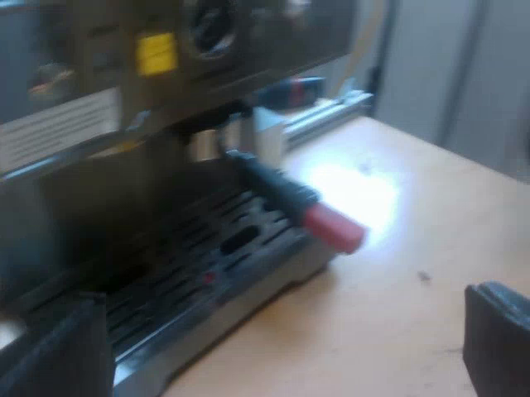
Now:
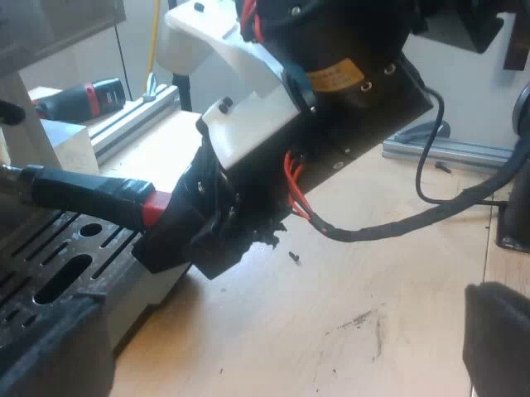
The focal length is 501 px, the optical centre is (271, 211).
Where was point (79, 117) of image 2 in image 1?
[282, 103]
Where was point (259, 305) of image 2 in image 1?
[381, 309]
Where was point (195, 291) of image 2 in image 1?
[331, 280]
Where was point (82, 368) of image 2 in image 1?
on the gripper
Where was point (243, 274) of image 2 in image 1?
[375, 279]
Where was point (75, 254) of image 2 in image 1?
[251, 223]
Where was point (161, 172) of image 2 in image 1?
[333, 170]
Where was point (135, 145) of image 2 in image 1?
[318, 140]
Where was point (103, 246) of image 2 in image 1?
[273, 222]
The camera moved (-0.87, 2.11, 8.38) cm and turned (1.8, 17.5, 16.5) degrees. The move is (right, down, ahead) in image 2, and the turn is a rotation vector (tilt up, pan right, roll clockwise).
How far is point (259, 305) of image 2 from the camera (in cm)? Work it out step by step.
Same point in image 1: (381, 309)
Lens distortion: small
Corrected for the turn = (381, 309) rotated by (-1.8, -17.5, -16.5) degrees = (253, 310)
Shift in x = 253 − 259 = -6 px, too small to triangulate
Estimated depth ≈ 43.3 cm
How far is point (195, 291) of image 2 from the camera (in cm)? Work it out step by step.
Same point in image 1: (331, 280)
Lens distortion: small
Corrected for the turn = (331, 280) rotated by (-1.8, -17.5, -16.5) degrees = (198, 298)
Shift in y = 298 − 291 = 7 px, too small to triangulate
Estimated depth ≈ 44.8 cm
